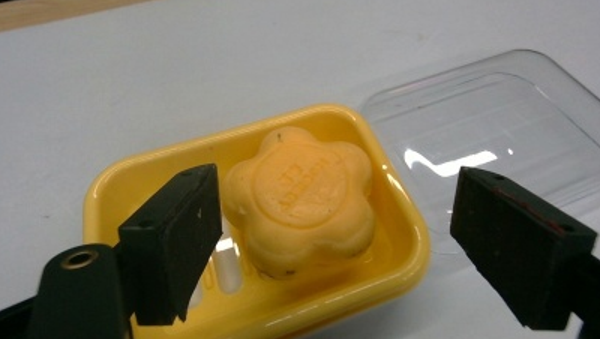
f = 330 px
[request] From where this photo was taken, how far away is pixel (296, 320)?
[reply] Approximately 16.9 cm.
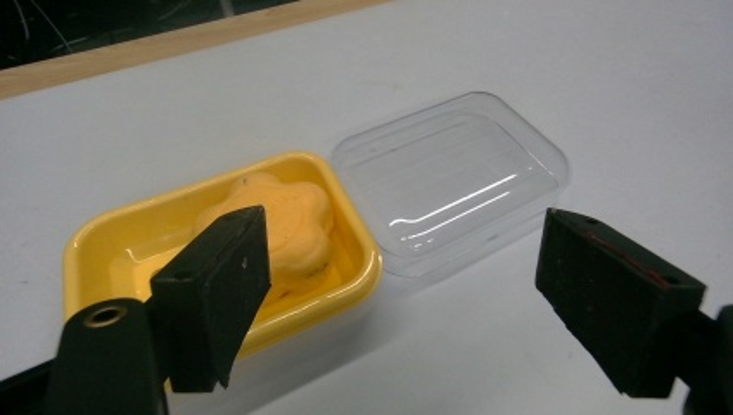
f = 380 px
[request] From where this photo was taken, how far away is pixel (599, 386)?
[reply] Approximately 24.4 cm.
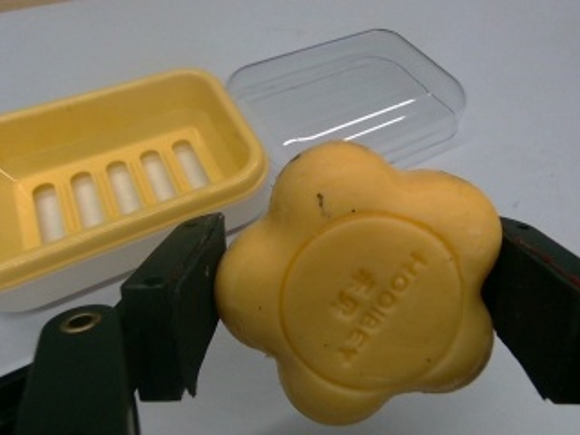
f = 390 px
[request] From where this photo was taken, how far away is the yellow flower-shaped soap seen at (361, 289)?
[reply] Approximately 7.9 cm.
